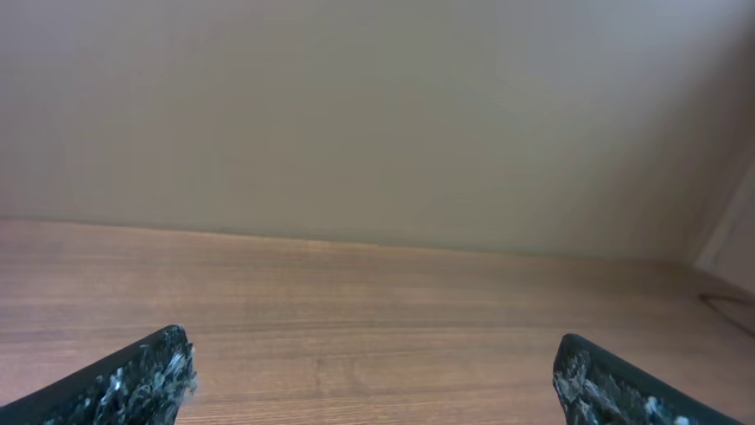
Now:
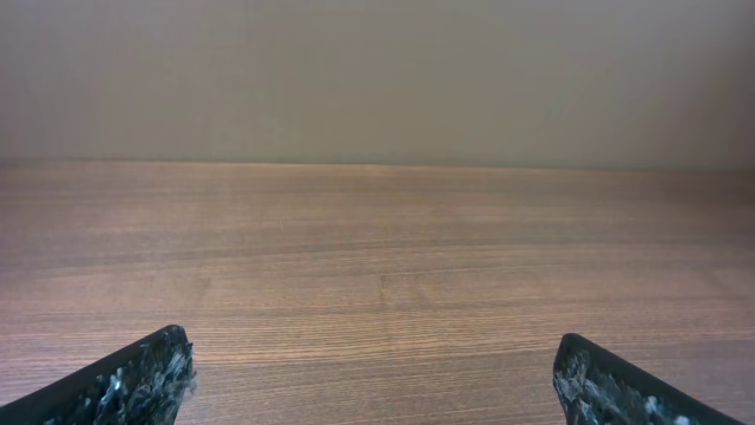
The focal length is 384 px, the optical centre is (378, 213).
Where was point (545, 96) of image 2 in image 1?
[476, 188]
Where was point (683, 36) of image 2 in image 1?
[585, 148]
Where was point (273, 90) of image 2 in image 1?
[224, 164]
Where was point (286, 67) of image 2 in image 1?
[239, 145]
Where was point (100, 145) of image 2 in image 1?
[28, 204]
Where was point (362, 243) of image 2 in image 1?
[301, 323]
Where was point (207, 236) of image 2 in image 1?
[139, 311]
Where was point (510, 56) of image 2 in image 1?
[446, 152]
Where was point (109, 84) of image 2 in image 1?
[51, 145]
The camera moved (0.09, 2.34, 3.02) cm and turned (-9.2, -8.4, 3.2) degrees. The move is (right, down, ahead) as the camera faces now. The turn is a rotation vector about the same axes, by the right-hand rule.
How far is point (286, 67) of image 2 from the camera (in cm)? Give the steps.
Same point in image 1: (239, 145)
Lens distortion: small
Without the rotation = (239, 145) rotated by (9.2, 8.4, -3.2) degrees = (291, 90)
Disparity in y = 90 - 67 = 23 px
Pixels from centre = 90 - 213 = -123 px
Depth = (focal length * move down - pixels from centre * move ahead) / disparity = (384 * 2.34 - (-123) * 3.02) / 23 = (898.56 - (-371.46)) / 23 = 1270.02 / 23 = 55.2 cm
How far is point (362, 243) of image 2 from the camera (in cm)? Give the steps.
Same point in image 1: (301, 323)
Lens distortion: small
Without the rotation = (301, 323) rotated by (9.2, 8.4, -3.2) degrees = (364, 260)
Disparity in y = 260 - 243 = 17 px
Pixels from centre = 260 - 213 = 47 px
Depth = (focal length * move down - pixels from centre * move ahead) / disparity = (384 * 2.34 - 47 * 3.02) / 17 = (898.56 - 141.94) / 17 = 756.62 / 17 = 44.5 cm
